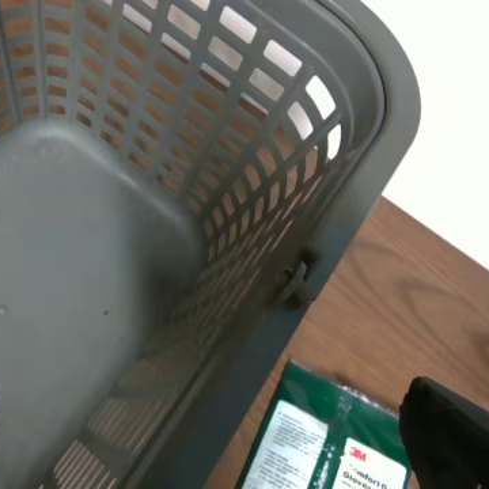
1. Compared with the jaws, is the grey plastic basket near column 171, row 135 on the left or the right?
left
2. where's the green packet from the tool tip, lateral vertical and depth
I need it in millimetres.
117 millimeters to the right, 268 millimeters down and 211 millimeters forward
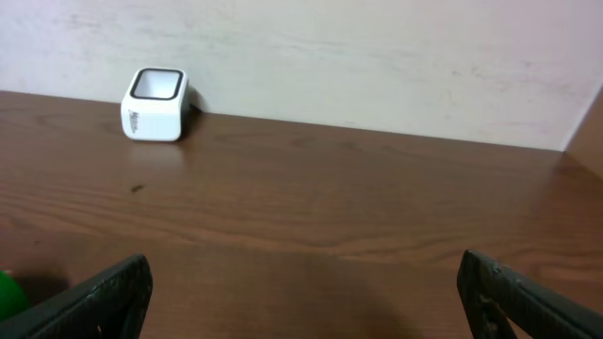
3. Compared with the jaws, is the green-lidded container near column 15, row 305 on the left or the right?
left
